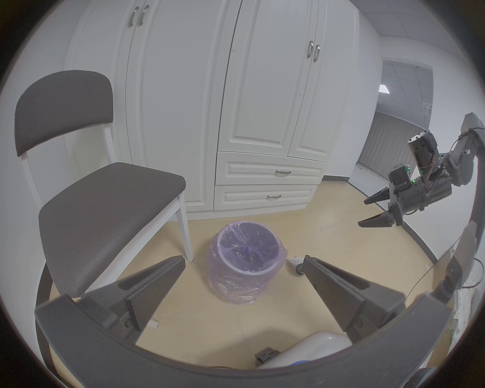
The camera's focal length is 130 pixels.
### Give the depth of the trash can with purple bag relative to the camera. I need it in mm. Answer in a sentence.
I'd estimate 465 mm.

